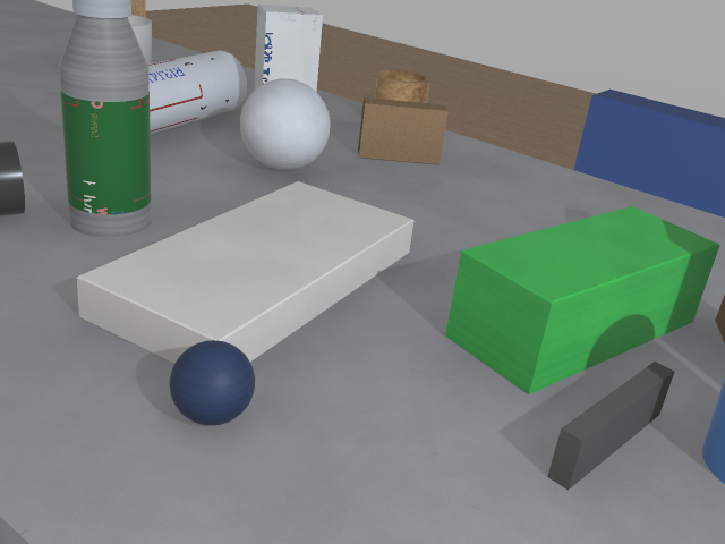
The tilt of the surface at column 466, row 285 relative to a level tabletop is 90 degrees.
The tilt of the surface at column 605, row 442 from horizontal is 90 degrees.
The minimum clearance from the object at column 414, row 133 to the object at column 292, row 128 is 1.5 inches.
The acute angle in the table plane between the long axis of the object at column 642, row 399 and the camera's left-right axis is 45 degrees.
